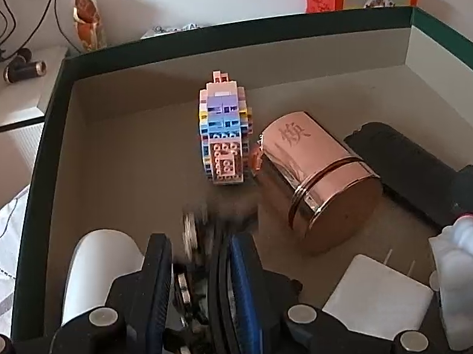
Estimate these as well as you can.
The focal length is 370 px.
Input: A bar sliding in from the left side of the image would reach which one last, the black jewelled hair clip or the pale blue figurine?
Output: the pale blue figurine
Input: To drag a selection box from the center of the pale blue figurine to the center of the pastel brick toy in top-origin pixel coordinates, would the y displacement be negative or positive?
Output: negative
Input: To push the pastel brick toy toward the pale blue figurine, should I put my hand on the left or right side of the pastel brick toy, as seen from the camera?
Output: left
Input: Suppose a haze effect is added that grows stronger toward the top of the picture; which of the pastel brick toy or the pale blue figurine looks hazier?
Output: the pastel brick toy
